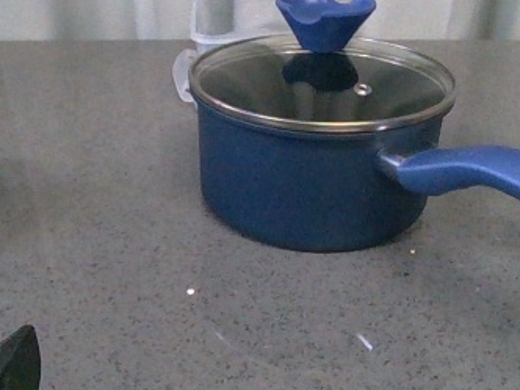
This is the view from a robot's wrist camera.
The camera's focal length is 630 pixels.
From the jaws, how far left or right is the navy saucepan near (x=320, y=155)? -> right: 3.8 cm
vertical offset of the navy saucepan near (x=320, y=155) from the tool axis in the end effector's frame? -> down: 7.9 cm
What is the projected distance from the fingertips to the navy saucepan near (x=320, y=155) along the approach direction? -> 23.4 cm
